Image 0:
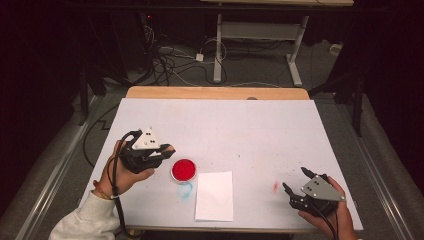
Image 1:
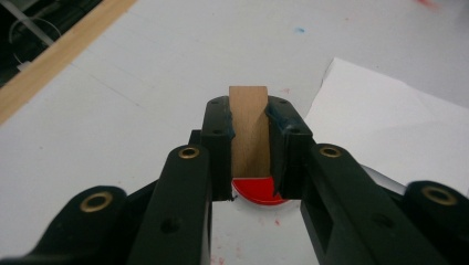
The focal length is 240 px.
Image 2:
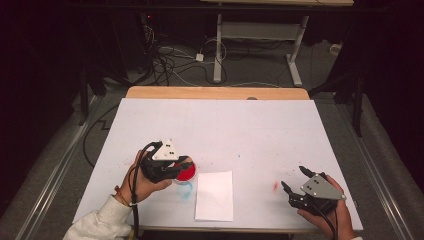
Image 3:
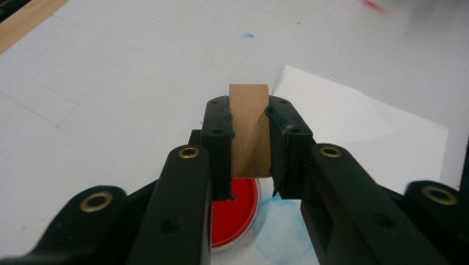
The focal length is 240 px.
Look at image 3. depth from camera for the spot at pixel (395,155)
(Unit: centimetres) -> 20.0
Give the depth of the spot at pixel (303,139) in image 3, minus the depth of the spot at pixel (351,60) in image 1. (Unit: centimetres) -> -19.5
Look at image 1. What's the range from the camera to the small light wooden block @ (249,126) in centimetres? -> 10.2
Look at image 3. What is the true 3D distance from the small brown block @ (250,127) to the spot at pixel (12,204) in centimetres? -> 23.9
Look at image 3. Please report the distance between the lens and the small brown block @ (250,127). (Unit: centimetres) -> 10.2
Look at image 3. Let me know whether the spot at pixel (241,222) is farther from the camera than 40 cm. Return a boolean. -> false
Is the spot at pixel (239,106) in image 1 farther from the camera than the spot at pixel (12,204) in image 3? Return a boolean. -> false
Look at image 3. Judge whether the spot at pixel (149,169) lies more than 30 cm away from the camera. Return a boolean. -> false
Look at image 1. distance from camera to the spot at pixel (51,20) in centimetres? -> 136.4
